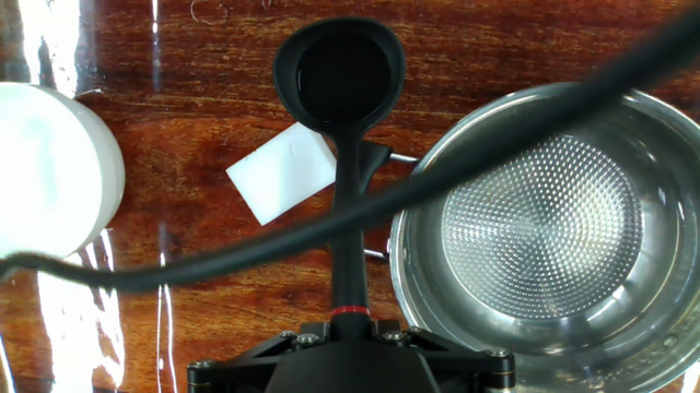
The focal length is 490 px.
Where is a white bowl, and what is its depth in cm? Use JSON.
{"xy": [61, 162], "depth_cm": 55.9}
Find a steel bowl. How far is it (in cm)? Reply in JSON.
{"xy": [545, 271], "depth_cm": 50.0}
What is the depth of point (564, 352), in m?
0.489
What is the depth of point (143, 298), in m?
0.588
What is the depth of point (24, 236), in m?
0.535
